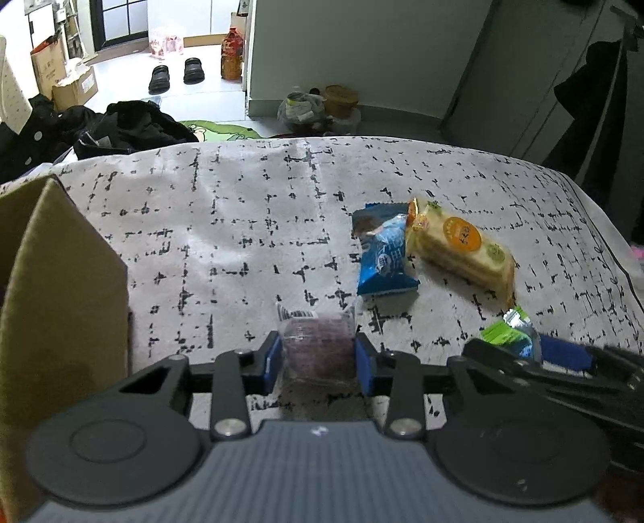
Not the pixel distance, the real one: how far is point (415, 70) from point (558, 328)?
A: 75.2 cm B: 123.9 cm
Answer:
B: 123.9 cm
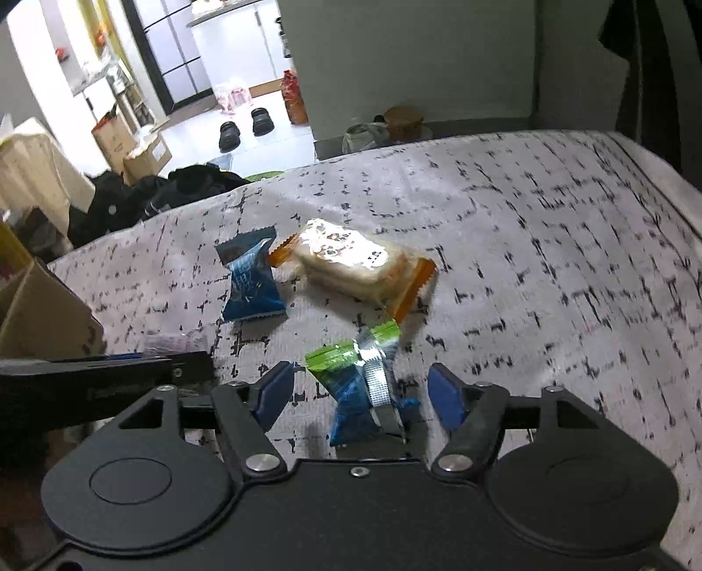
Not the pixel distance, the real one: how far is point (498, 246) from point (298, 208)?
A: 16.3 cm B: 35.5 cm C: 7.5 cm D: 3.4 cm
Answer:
A: 16.3 cm
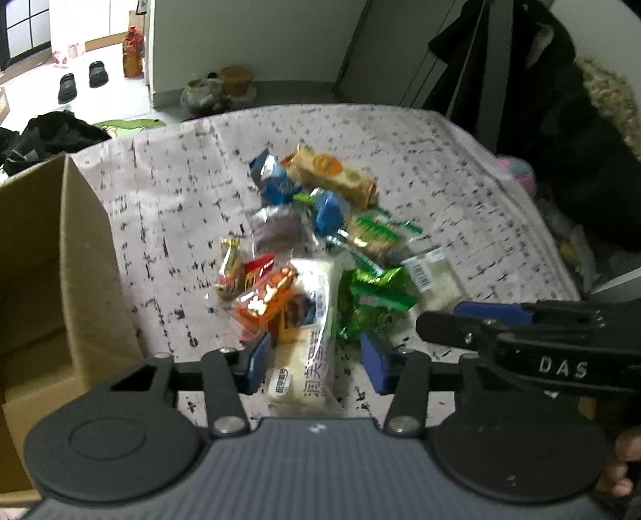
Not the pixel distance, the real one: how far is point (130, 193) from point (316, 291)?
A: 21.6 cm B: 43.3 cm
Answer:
A: 21.6 cm
